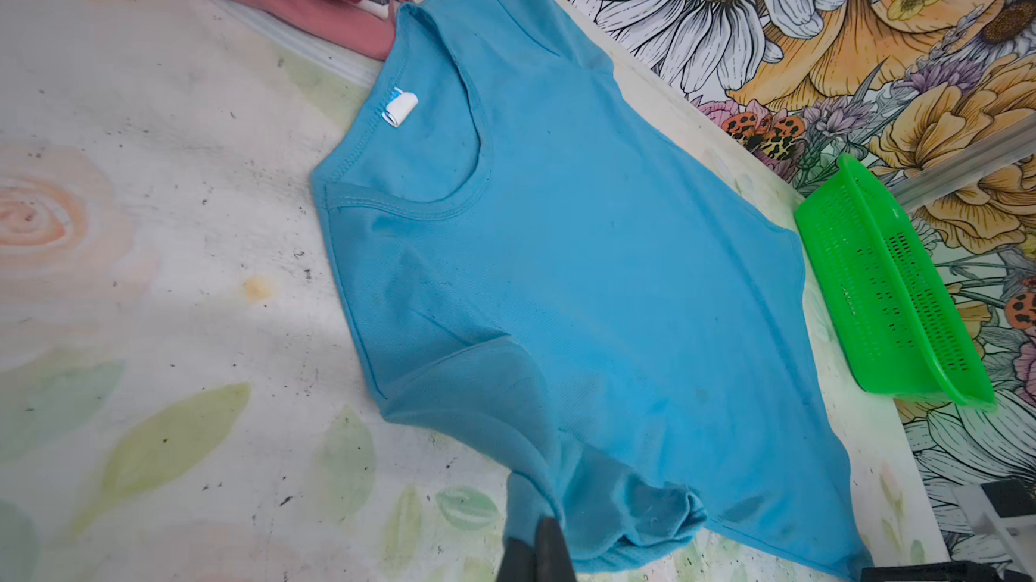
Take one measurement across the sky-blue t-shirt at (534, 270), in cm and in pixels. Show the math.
Real size ≈ 54.6 cm
Endpoints: (367, 100), (838, 577)
Size in pixels = √((838 - 367)² + (577 - 100)²) = 670 px
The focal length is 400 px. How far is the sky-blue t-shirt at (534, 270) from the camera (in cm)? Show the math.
Distance from the camera = focal length · real size / size in pixels = 400 · 54.6 / 670 = 32.6 cm
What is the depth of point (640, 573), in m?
0.26
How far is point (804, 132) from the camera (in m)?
0.68
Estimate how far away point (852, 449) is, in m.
0.49
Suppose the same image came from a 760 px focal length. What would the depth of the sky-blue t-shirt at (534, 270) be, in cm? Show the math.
Distance from the camera = focal length · real size / size in pixels = 760 · 54.6 / 670 = 61.9 cm
